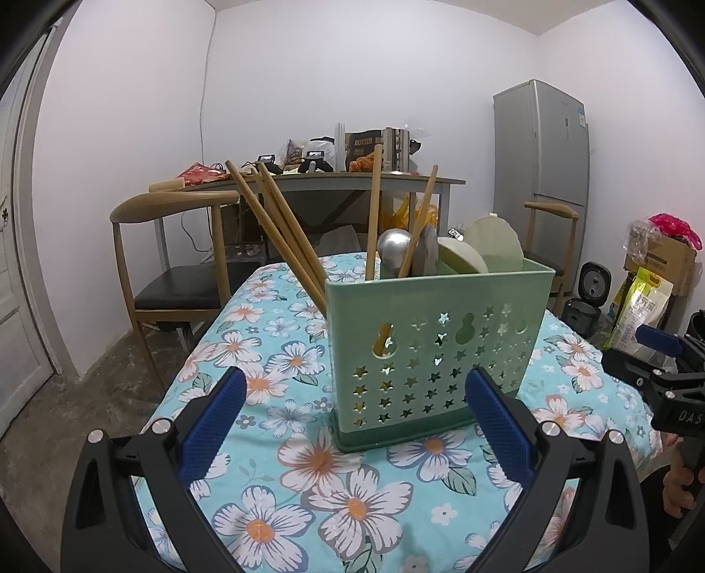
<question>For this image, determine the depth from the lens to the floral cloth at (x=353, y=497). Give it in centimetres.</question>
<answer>Approximately 15.1cm.</answer>
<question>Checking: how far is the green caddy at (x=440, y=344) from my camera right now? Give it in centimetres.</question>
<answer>Approximately 17.8cm.</answer>
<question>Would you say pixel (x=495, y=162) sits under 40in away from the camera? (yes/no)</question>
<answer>No.</answer>
